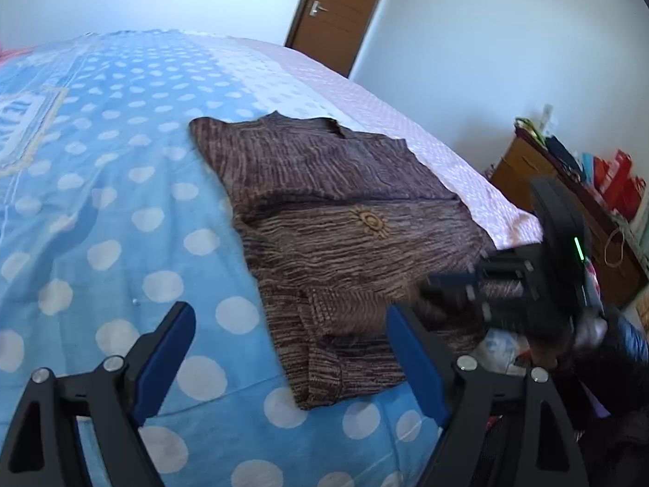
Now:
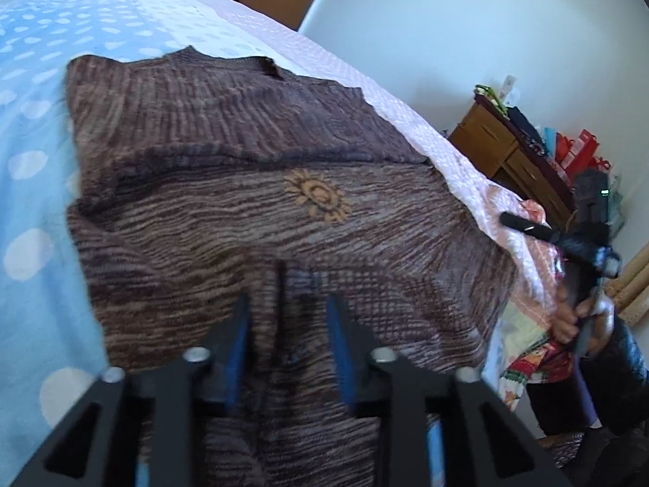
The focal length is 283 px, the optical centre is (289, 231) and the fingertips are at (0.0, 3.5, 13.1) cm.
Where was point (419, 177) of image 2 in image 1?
[446, 210]
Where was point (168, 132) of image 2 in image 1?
[278, 179]
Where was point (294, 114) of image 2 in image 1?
[354, 167]
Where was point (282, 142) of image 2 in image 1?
[347, 187]
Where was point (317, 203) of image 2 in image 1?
[369, 225]
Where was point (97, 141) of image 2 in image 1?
[238, 182]
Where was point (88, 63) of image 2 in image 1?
[209, 124]
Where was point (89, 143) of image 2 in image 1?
[234, 183]
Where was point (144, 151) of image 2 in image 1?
[272, 192]
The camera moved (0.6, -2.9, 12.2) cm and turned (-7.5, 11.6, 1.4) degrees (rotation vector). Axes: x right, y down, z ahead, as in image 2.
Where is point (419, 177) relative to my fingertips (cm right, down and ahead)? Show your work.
In image 1: (446, 210)
Lens distortion: too large to triangulate
Depth ~ 31.7 cm
Right of the camera ~ 16.0 cm
Down from the camera ~ -6.5 cm
Offset = (right, down, depth) - fingertips = (16.0, -6.5, 31.7) - (0.0, 3.5, 13.1) = (16.0, -10.0, 18.6) cm
Between the fingers? no
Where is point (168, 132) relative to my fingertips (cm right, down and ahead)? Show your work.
In image 1: (278, 179)
Lens distortion: too large to triangulate
Depth ~ 17.4 cm
Right of the camera ~ -8.4 cm
Down from the camera ~ -6.8 cm
Offset = (right, down, depth) - fingertips = (-8.4, -6.8, 17.4) - (0.0, 3.5, 13.1) = (-8.4, -10.3, 4.3) cm
Between the fingers? no
